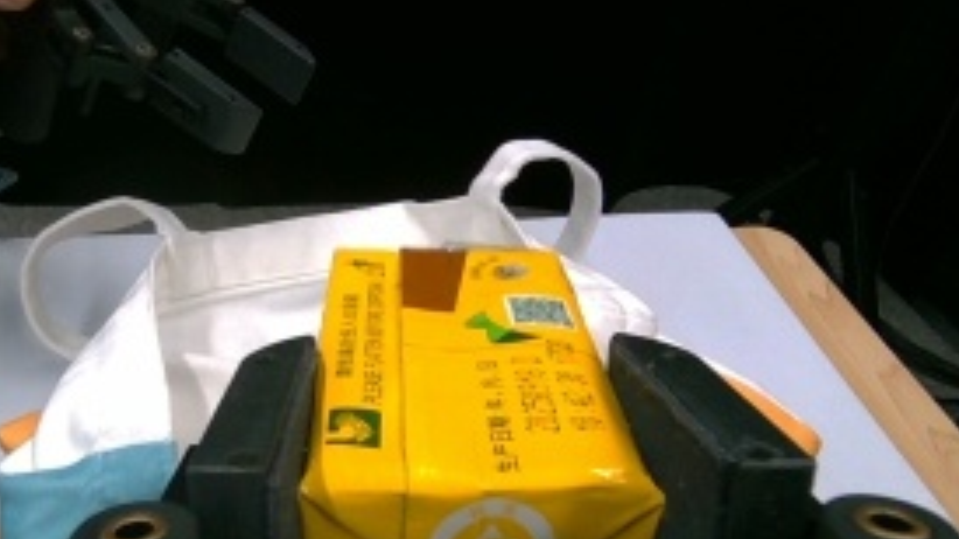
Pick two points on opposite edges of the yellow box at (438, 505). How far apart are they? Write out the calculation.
True size ≈ 3.4 cm
Opposite edges: (302, 505), (659, 505)
Size in pixels = 659 - 302 = 357 px
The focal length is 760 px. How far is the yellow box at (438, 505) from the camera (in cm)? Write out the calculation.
Depth = focal length · true size / size in pixels = 760 · 3.4 / 357 = 7.2 cm
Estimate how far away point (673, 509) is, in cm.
7.2
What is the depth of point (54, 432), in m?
0.243
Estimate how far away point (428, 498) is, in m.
0.070
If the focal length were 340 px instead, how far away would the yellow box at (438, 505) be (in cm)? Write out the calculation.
Depth = focal length · true size / size in pixels = 340 · 3.4 / 357 = 3.2 cm
